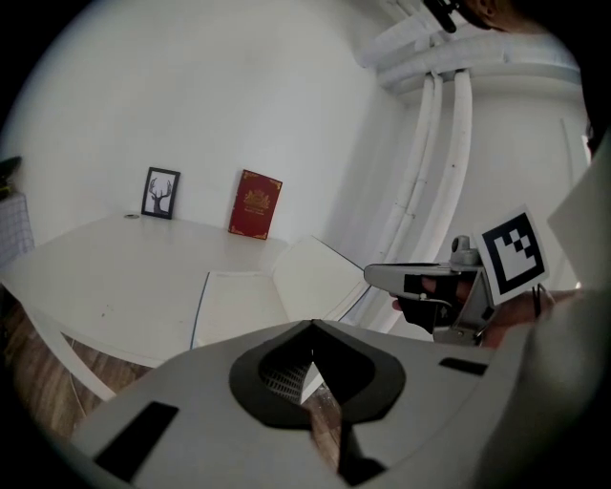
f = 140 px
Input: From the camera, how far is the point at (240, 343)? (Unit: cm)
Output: 6.7
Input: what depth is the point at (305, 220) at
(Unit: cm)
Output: 74.0
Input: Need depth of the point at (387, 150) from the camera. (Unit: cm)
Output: 77.6
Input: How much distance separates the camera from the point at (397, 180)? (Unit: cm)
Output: 84.8
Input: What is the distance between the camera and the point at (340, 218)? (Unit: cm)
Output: 81.9
